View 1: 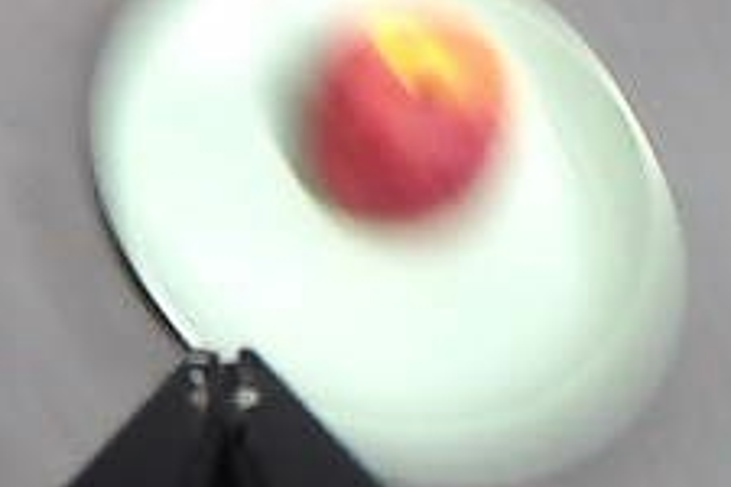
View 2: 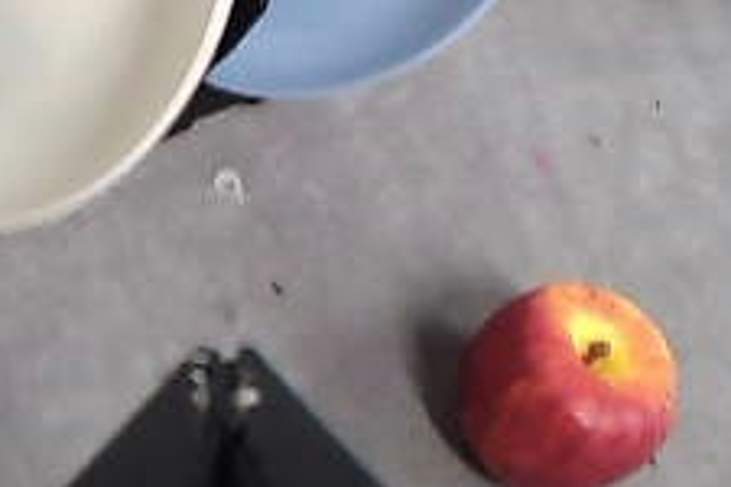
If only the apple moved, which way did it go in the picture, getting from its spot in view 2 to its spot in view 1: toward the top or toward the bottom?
Toward the top
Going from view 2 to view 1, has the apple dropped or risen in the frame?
Risen
